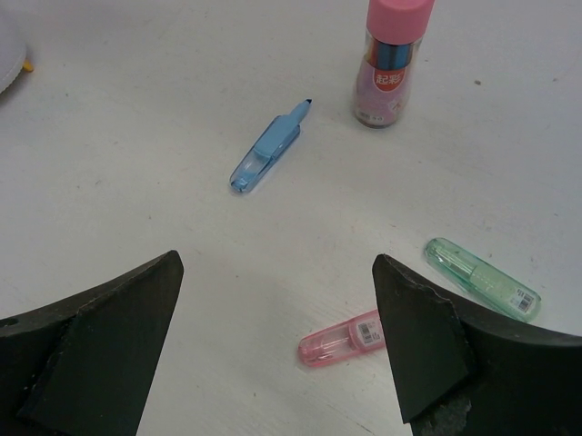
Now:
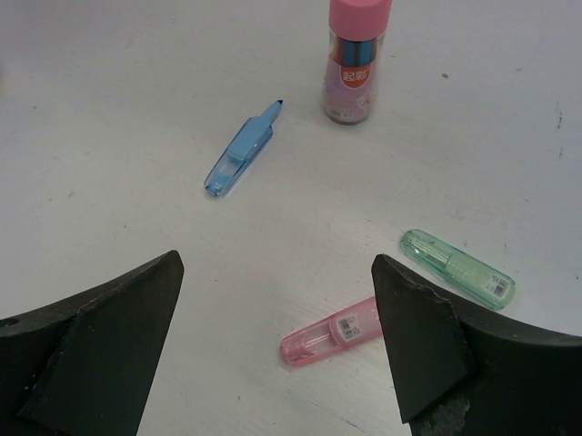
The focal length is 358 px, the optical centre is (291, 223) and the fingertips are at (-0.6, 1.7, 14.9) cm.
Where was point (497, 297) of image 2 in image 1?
[522, 312]
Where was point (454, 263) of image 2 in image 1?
[479, 274]
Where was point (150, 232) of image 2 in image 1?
[174, 224]
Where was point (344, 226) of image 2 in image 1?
[368, 230]
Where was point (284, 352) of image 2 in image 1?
[302, 353]
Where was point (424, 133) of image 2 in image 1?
[453, 141]
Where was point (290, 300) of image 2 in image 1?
[310, 301]
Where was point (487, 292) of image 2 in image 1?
[512, 306]
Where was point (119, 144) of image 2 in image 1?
[147, 136]
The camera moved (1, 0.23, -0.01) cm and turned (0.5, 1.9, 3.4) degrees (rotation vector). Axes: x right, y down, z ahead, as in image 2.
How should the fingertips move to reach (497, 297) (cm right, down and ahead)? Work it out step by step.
Same point in image 1: (522, 312)
Lens distortion: small
With the camera's turn undone = (522, 312) rotated by (-0.5, -1.9, -3.4) degrees = (511, 300)
Parallax in x = 511 - 497 = 14 px
Pixels from centre = 511 - 291 = 220 px
Depth = (focal length * move right - pixels from centre * move ahead) / parallax = (358 * 1 - 220 * (-0.01)) / 14 = (358 - (-2.2)) / 14 = 360.2 / 14 = 25.7 cm
Right of the camera: about 15.0 cm
Down from the camera: about 5.4 cm
From the fingertips = (right, down, depth) - fingertips = (15.0, 5.4, 25.7) - (-0.6, 1.7, 14.9) = (15.6, 3.7, 10.8) cm
Between the fingers? no
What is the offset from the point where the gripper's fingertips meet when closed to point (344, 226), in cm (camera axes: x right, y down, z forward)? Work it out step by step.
Same point in image 1: (368, 230)
Lens distortion: small, but the point shifts too little to triangulate reliably
Depth: about 29.3 cm
Right of the camera = (x - centre x) * depth / focal length = (344 - 291) * 29.3 / 358 = 4.3 cm
Down from the camera = (y - centre y) * depth / focal length = (226 - 223) * 29.3 / 358 = 0.2 cm
From the fingertips = (right, down, depth) - fingertips = (4.3, 0.2, 29.3) - (-0.6, 1.7, 14.9) = (4.9, -1.5, 14.4) cm
Between the fingers? no
